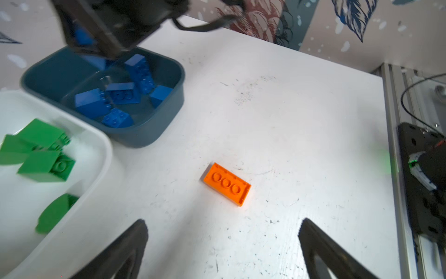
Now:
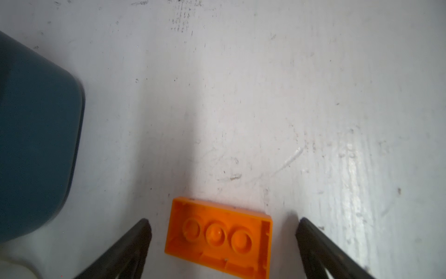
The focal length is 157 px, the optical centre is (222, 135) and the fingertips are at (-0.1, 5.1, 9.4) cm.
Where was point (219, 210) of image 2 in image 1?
[231, 175]
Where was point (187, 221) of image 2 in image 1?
[217, 173]
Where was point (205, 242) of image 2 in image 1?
[221, 184]
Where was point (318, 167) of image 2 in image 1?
[273, 179]
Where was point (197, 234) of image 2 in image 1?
[218, 179]
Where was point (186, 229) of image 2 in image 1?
[215, 175]
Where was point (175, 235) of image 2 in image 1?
[209, 176]
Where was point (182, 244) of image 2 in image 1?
[211, 180]
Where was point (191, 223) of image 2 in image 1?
[218, 174]
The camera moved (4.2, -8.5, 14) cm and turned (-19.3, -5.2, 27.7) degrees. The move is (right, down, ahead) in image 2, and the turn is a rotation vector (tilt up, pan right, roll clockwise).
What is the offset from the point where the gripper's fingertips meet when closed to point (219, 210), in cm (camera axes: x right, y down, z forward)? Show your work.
Match in image 1: (231, 175)
Lens distortion: small
Corrected for the turn = (231, 175) rotated by (19.3, 5.2, -27.7) degrees = (250, 111)
Disparity in y = 111 − 210 = -99 px
Pixels from centre = 111 − 135 = -24 px
Depth = (focal length × move down − pixels from centre × move ahead) ÷ disparity = (157 × (-8.5) − (-24) × 14) ÷ (-99) = (-1334.5 − (-336)) ÷ (-99) = -998.5 ÷ (-99) = 10.1 cm
Right of the camera ≈ -0.2 cm
Down from the camera ≈ 4.5 cm
Offset = (right, down, depth) − fingertips = (-0.2, 4.5, 10.1) − (-0.1, 5.1, 9.4) = (-0.1, -0.6, 0.7) cm
Would closing now pinch that exact spot? maybe
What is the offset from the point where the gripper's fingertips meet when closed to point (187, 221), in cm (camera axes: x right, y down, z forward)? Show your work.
Match in image 1: (217, 173)
Lens distortion: small
Corrected for the turn = (217, 173) rotated by (19.3, 5.2, -27.7) degrees = (236, 116)
Disparity in y = 116 − 221 = -105 px
Pixels from centre = 116 − 135 = -19 px
Depth = (focal length × move down − pixels from centre × move ahead) ÷ disparity = (157 × (-8.5) − (-19) × 14) ÷ (-105) = (-1334.5 − (-266)) ÷ (-105) = -1068.5 ÷ (-105) = 10.2 cm
Right of the camera ≈ -2.2 cm
Down from the camera ≈ 5.3 cm
Offset = (right, down, depth) − fingertips = (-2.2, 5.3, 10.2) − (-0.1, 5.1, 9.4) = (-2.1, 0.2, 0.8) cm
Would closing now pinch that exact spot? maybe
